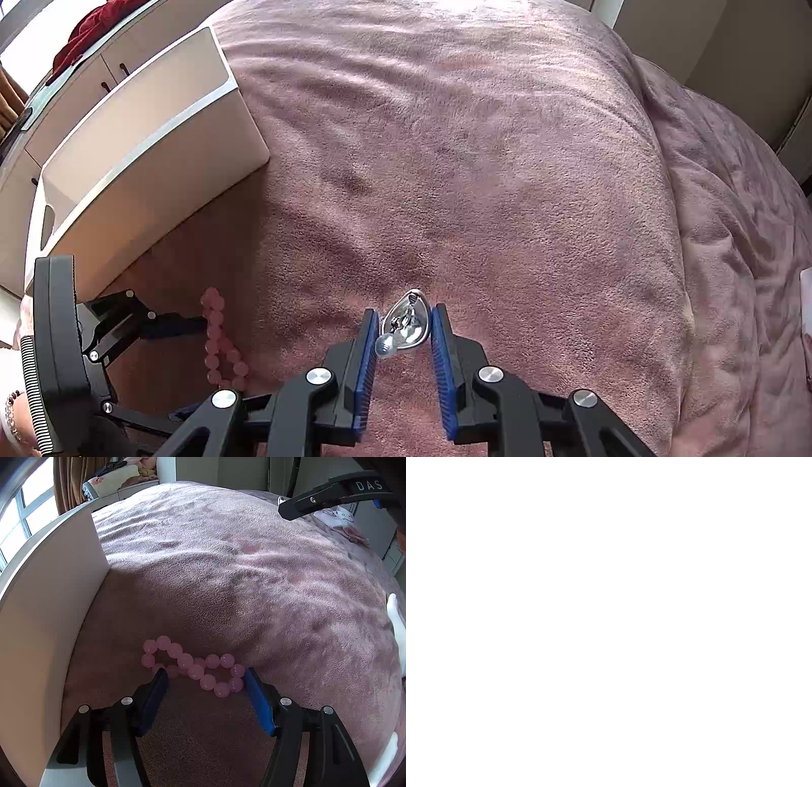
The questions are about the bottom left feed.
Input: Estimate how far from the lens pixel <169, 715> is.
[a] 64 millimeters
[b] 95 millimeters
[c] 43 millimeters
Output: b
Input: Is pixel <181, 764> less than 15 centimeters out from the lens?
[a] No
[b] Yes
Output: b
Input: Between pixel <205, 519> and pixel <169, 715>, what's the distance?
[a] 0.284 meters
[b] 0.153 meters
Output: a
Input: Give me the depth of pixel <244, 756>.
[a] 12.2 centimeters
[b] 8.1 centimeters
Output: b
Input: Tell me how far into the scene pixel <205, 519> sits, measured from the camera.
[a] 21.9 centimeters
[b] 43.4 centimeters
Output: a
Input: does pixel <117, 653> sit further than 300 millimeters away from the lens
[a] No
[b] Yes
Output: a
